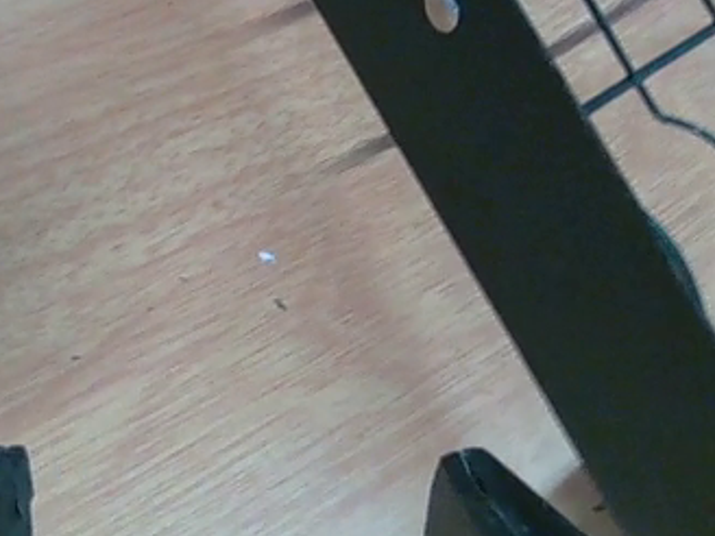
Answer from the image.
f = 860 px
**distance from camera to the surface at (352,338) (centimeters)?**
I'd estimate 20.0 cm.

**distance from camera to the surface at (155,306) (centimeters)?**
I'd estimate 18.1 cm.

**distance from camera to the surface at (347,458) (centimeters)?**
I'd estimate 19.5 cm.

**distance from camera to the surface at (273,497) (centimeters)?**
I'd estimate 18.6 cm.

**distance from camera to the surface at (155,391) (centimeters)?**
I'd estimate 17.9 cm.

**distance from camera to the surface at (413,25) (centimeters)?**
I'd estimate 16.0 cm.

